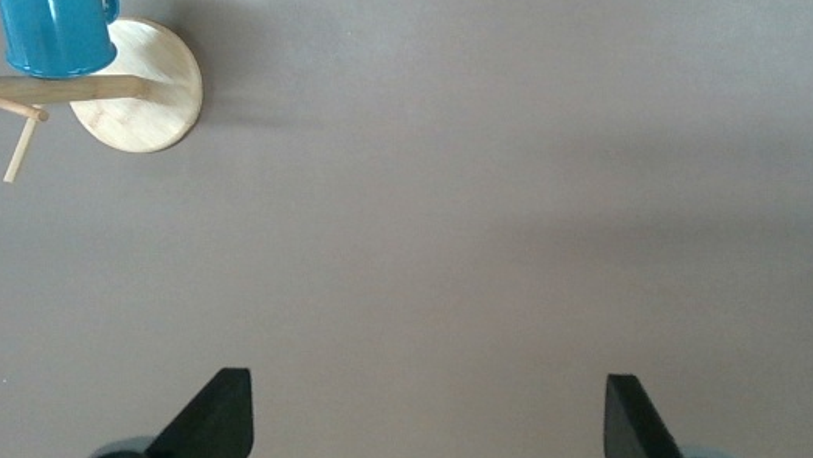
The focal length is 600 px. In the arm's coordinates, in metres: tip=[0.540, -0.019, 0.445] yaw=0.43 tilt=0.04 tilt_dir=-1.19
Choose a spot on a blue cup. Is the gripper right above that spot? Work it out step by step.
Blue cup: pixel (56, 6)
Going straight down, the gripper lands at: (458, 183)
Offset right in the picture ≈ -0.283 m
Offset up in the picture ≈ 0.156 m
Picture right, in the arm's axes = (cos(yaw), sin(yaw)) = (cos(0.43), sin(0.43)) = (0.909, 0.417)
Picture up, in the arm's axes = (-sin(yaw), cos(yaw)) = (-0.417, 0.909)
Move = offset right × picture right + offset up × picture up = -0.283 × (0.909, 0.417) + 0.156 × (-0.417, 0.909) = (-0.322, 0.024) m
Target = tip + move = (0.540, -0.019) + (-0.322, 0.024) = (0.218, 0.005) m
Length of the move = √((-0.322)² + 0.024²) = 0.323 m
Lined up (within 0.02 m)? 0.323 ≥ 0.02, so no
